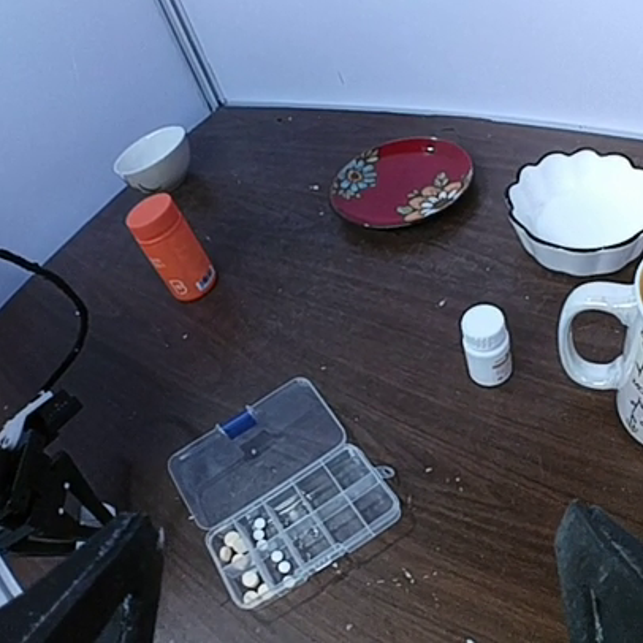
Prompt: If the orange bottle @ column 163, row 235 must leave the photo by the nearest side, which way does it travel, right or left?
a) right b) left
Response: b

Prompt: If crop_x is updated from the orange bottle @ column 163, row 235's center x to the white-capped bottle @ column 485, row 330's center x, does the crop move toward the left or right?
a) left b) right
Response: b

